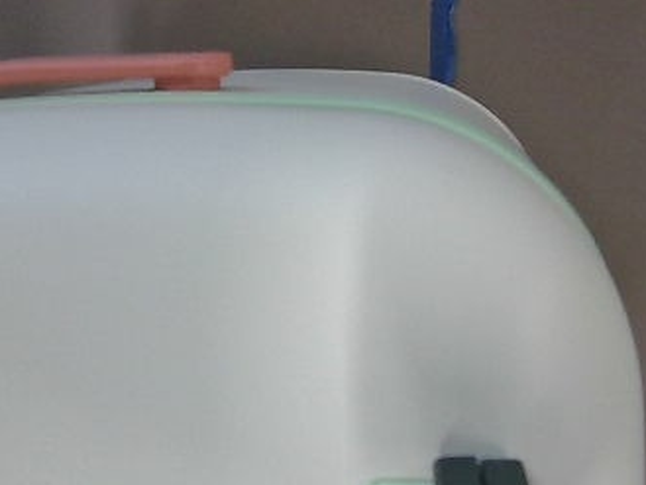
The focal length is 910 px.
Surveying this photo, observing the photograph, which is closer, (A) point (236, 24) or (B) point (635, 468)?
(B) point (635, 468)

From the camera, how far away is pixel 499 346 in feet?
0.561

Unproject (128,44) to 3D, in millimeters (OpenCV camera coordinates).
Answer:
(-71, -73, 338)

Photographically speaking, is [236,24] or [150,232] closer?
[150,232]

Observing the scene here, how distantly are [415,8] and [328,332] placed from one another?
0.182 meters

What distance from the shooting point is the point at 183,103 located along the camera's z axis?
193 mm

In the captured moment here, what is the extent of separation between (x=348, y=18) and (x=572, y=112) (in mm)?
88

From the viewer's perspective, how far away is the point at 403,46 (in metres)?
0.323

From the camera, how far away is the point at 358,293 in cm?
17.0

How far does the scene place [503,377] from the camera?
171mm

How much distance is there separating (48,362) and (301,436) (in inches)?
1.99

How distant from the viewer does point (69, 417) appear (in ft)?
0.598

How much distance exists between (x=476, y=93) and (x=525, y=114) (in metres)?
0.020

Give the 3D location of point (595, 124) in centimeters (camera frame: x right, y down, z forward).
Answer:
(9.9, -4.3, 32.0)

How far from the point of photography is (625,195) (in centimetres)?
32.5

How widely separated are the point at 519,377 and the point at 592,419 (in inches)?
0.66

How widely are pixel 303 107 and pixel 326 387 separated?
0.058 meters

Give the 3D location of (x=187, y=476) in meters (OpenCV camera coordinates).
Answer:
(-0.025, 0.044, 0.180)

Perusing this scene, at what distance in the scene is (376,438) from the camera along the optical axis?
0.173m

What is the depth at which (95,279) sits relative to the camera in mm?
177
